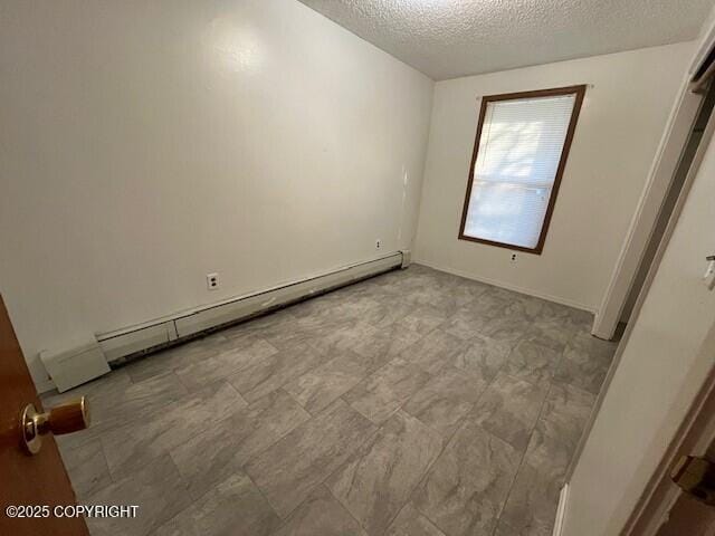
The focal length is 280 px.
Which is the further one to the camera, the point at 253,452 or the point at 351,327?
the point at 351,327

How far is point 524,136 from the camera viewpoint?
3146mm

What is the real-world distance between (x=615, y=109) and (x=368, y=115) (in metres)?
2.31

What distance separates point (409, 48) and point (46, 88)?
2.80m

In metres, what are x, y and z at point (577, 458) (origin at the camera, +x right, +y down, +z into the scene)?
(0.91, 0.79, 1.17)

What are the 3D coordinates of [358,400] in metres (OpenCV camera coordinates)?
(0.00, 0.78, 1.66)

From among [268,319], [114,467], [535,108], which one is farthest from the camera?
[535,108]

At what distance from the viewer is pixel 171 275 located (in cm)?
198

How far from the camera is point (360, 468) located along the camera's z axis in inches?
50.1

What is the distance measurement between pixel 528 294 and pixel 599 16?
8.37 feet

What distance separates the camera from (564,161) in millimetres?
2930

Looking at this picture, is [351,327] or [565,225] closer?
[351,327]

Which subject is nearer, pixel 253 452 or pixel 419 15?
pixel 253 452

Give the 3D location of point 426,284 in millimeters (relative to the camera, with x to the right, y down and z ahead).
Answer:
(857, 202, 3535)

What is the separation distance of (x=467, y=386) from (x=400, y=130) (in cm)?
289

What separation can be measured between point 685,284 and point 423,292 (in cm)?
272

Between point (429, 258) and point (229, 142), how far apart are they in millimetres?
3043

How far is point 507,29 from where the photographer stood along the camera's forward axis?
2.30 meters

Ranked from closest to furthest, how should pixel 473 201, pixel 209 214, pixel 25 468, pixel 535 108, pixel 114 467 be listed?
1. pixel 25 468
2. pixel 114 467
3. pixel 209 214
4. pixel 535 108
5. pixel 473 201

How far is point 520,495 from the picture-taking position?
121cm

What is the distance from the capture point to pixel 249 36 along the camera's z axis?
6.44 feet

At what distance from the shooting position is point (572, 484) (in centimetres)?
112

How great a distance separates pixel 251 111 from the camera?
2.11 meters
